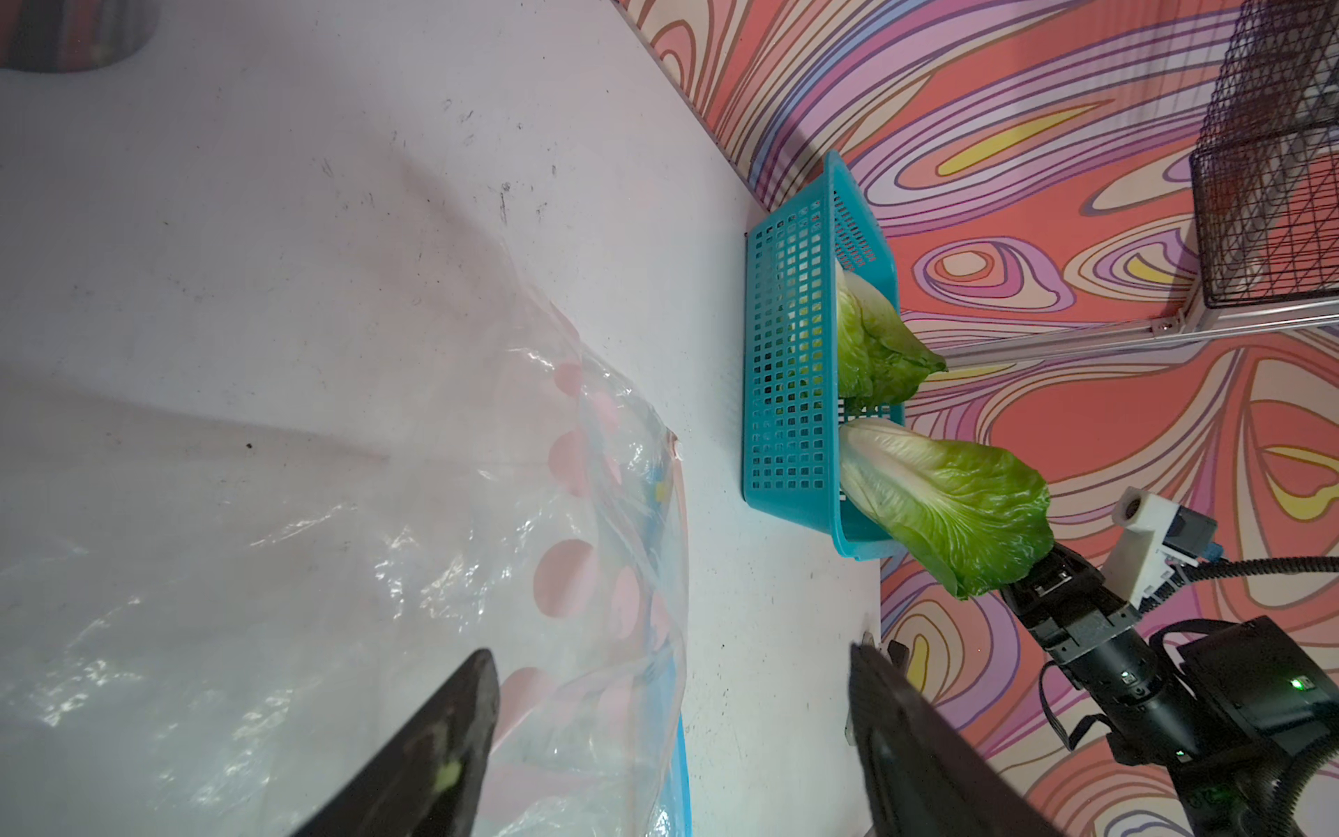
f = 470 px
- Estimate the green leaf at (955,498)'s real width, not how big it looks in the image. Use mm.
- Best guess: 107mm.
